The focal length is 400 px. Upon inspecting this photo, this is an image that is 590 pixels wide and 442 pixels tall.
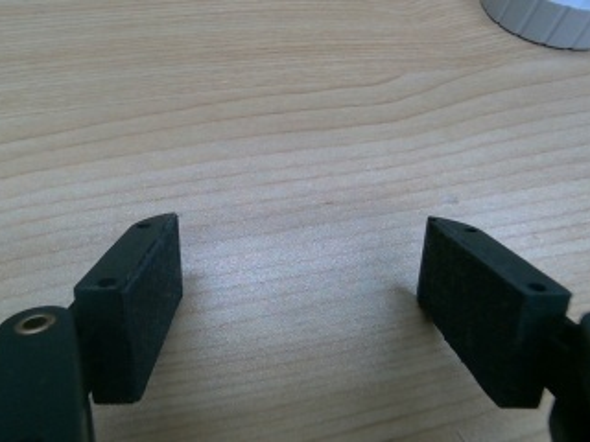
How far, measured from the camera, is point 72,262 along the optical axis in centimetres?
10.4

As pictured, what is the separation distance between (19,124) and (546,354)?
6.10 inches

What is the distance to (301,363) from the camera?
3.82 inches

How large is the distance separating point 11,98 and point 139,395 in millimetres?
122

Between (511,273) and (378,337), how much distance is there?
0.041 meters

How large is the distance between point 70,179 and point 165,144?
1.21 inches

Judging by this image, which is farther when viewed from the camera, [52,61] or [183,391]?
[52,61]

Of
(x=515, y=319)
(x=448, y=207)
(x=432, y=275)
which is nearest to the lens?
(x=515, y=319)

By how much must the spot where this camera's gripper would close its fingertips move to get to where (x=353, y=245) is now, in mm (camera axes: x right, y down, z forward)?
(15, 1, 2)

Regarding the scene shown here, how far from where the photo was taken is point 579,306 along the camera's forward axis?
112 mm

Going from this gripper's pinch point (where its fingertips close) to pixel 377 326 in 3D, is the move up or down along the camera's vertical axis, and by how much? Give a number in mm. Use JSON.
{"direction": "down", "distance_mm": 21}

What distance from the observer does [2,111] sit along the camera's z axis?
12.8cm

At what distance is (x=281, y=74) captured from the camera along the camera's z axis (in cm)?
14.8

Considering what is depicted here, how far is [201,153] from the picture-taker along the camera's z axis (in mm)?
127

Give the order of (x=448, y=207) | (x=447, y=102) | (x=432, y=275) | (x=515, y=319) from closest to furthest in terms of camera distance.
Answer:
(x=515, y=319) < (x=432, y=275) < (x=448, y=207) < (x=447, y=102)

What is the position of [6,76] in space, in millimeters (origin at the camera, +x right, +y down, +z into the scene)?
(-106, -53, 137)

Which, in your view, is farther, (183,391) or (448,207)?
(448,207)

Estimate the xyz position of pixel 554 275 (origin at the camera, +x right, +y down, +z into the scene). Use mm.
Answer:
(71, 15, 116)

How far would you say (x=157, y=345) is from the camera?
73 mm

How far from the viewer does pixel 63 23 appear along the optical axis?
0.154m

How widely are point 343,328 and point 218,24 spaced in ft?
0.427

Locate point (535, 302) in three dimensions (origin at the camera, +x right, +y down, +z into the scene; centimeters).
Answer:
(3.7, 1.3, 6.4)

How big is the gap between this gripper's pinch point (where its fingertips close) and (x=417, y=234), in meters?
0.035

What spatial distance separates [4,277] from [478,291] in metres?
0.113

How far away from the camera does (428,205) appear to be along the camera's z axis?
0.408 feet

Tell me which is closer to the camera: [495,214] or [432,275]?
[432,275]

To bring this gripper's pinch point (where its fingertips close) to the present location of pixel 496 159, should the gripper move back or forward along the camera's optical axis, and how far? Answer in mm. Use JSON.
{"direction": "forward", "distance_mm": 23}
